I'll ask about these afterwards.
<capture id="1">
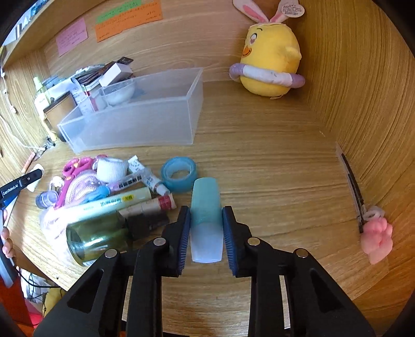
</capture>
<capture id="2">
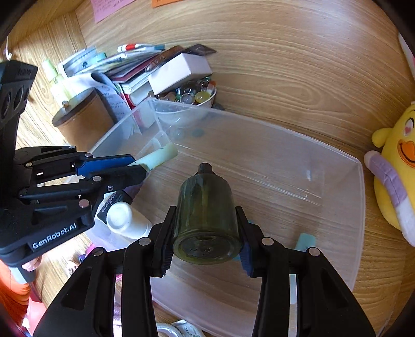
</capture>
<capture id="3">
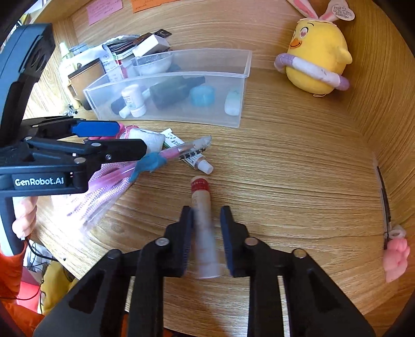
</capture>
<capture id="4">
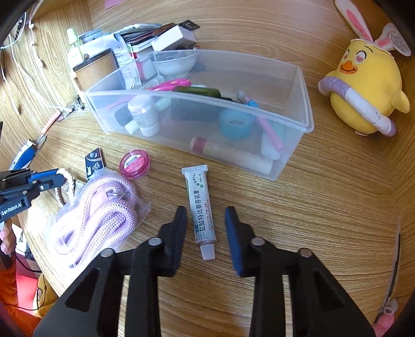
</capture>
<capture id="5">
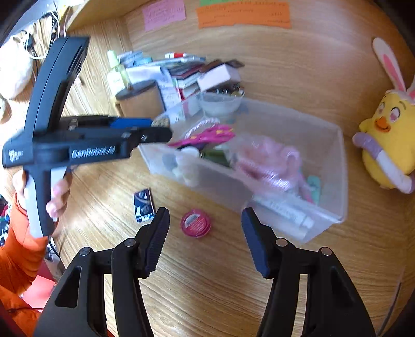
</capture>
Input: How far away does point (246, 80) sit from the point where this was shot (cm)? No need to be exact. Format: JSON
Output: {"estimate_cm": 32}
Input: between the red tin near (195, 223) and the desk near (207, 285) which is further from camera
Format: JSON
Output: {"estimate": "red tin"}
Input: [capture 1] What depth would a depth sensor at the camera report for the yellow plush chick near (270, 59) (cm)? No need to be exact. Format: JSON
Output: {"estimate_cm": 22}
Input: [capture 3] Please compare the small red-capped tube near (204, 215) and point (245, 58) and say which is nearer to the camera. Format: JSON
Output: {"estimate": "small red-capped tube near (204, 215)"}
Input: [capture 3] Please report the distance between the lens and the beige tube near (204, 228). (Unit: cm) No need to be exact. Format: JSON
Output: {"estimate_cm": 11}
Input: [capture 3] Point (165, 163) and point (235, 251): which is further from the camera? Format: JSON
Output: {"estimate": "point (165, 163)"}
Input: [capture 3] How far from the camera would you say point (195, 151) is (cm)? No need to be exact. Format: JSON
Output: {"estimate_cm": 15}
